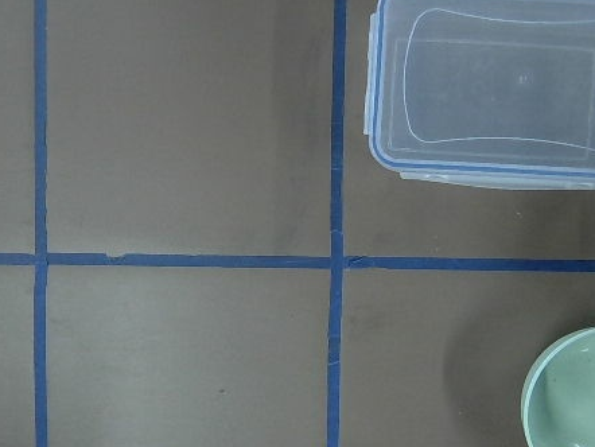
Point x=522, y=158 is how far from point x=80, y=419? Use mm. 413
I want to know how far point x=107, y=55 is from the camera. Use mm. 517
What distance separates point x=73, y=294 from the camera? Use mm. 524
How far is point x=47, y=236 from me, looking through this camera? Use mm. 524
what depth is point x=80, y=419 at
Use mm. 528
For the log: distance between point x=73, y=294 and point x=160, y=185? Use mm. 118
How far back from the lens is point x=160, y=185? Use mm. 518
